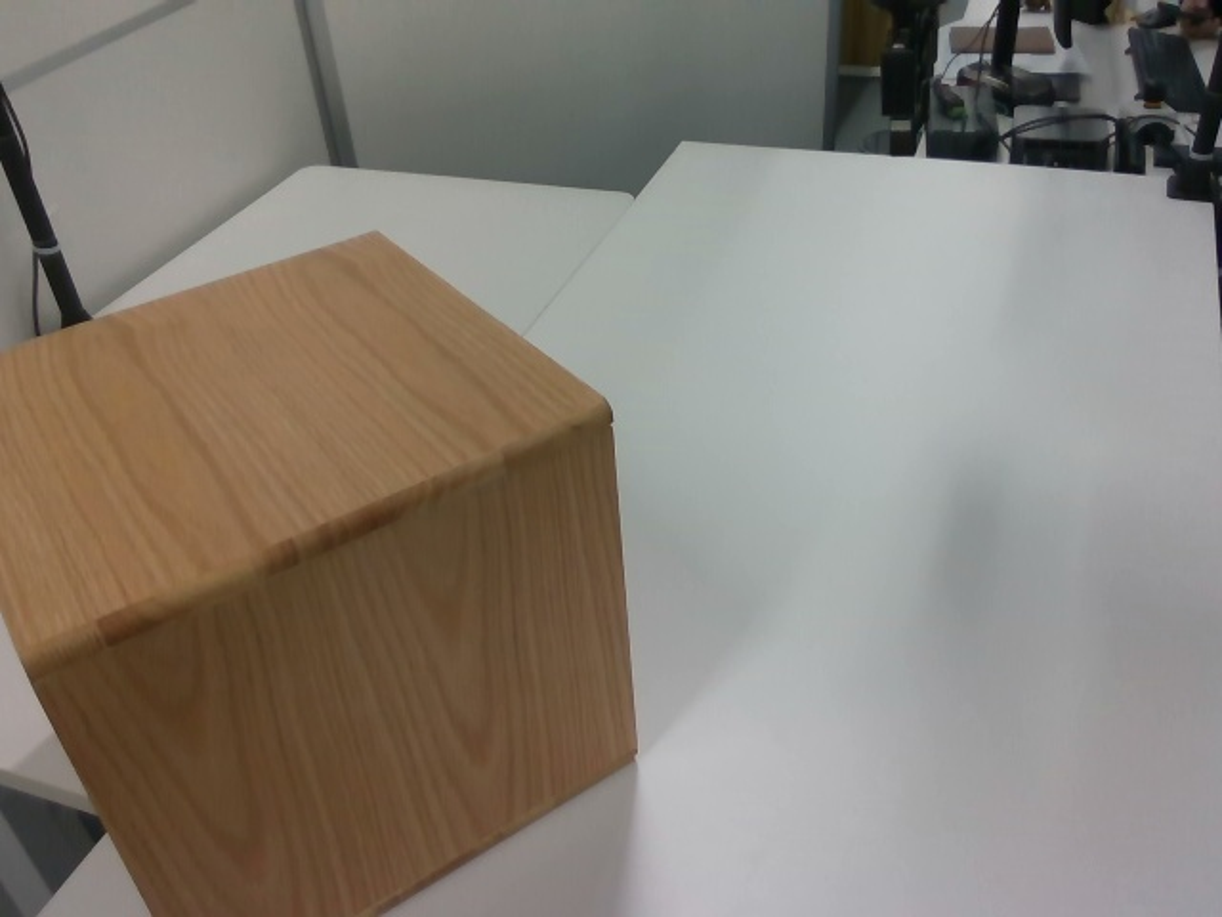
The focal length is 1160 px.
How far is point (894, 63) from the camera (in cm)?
93.4
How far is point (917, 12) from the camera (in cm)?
93.4
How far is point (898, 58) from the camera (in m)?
0.930
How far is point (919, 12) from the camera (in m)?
0.934
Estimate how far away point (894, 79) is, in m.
0.943
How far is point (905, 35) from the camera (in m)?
0.947
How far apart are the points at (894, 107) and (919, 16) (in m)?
0.073
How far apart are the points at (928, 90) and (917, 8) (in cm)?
11.7
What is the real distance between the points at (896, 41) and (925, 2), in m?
0.035
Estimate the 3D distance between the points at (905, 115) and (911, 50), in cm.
5.5
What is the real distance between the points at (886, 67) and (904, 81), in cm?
1.8
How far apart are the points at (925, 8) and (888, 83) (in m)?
0.062
